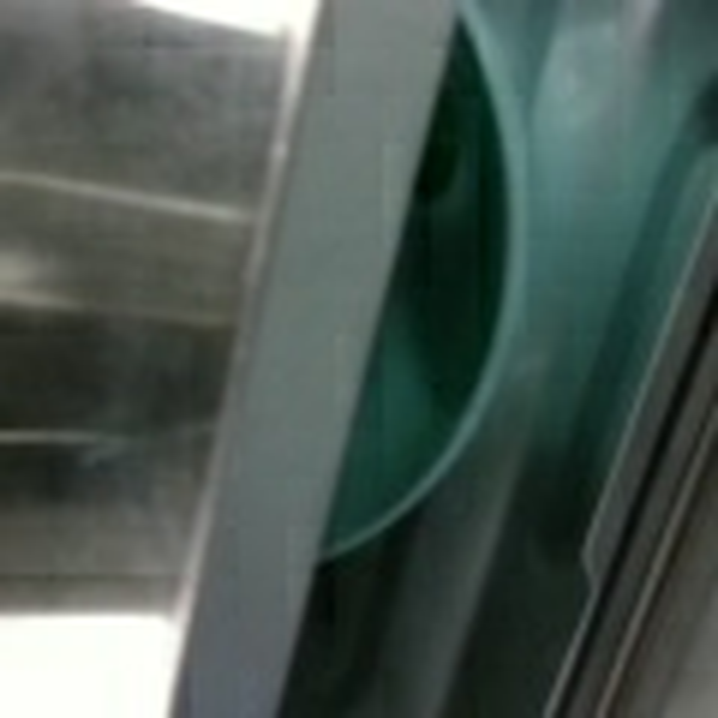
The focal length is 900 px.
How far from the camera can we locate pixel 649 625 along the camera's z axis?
25.1 cm

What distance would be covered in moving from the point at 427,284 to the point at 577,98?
46 millimetres

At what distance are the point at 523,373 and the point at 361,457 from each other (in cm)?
4.0

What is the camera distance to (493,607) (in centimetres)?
20.4

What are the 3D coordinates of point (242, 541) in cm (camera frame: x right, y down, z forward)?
(-1.5, 1.6, 9.5)

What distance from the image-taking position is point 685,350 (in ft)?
0.746

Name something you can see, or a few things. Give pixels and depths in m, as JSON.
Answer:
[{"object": "pale grey bar", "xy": [302, 391], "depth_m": 0.088}]

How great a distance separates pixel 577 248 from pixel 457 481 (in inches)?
2.30

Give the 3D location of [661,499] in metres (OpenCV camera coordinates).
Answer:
(0.071, 0.029, 0.236)

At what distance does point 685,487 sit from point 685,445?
11mm

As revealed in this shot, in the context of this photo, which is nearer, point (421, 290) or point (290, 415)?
point (290, 415)

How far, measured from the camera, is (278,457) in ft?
0.299

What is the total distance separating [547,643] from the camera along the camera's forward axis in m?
0.196

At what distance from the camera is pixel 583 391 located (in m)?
0.183

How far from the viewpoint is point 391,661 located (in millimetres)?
220

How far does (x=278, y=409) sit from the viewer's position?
0.089 meters

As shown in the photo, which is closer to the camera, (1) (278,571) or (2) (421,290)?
(1) (278,571)
